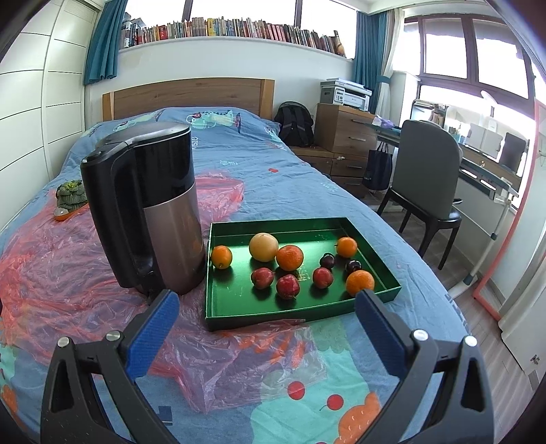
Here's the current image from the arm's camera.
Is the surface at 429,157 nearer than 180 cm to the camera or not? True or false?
true

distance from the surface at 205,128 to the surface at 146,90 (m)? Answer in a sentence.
The estimated distance from the surface at 146,90 to the surface at 205,128 is 0.849 m.

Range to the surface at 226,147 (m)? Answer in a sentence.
The depth of the surface at 226,147 is 1.111 m.

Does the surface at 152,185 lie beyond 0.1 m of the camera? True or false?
true

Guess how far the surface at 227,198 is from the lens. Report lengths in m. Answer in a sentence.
Relative to the camera, the surface at 227,198 sits at a depth of 0.493 m.

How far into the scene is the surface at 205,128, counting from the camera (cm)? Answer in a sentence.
The surface at 205,128 is at a depth of 117.9 cm.

